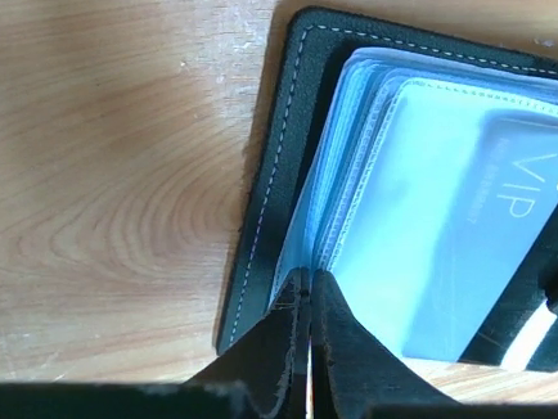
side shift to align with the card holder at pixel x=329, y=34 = 0.4 cm right
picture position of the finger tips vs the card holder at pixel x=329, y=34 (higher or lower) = lower
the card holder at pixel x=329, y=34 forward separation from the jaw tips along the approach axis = 2.4 cm
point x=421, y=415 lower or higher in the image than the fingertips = lower
